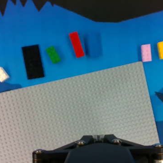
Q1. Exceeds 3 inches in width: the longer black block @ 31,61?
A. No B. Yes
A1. A. No

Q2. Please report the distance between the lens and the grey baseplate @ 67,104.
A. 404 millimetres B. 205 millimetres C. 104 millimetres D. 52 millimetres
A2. A. 404 millimetres

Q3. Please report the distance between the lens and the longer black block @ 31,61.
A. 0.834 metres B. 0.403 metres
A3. B. 0.403 metres

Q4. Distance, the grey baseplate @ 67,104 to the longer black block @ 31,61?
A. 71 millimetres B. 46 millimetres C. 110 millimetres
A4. C. 110 millimetres

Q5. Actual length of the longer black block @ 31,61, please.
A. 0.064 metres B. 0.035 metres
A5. A. 0.064 metres

